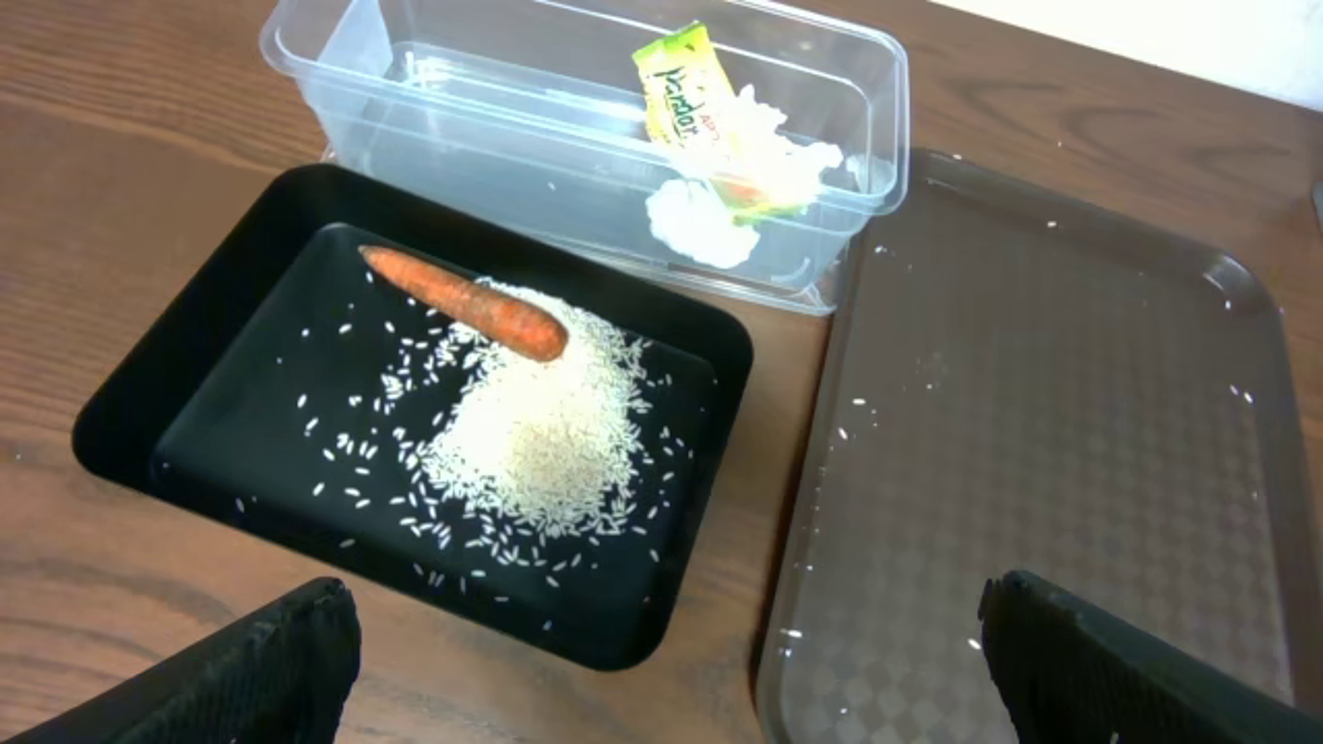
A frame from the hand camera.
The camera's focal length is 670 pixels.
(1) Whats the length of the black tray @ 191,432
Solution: Somewhere around 0.275 meters.
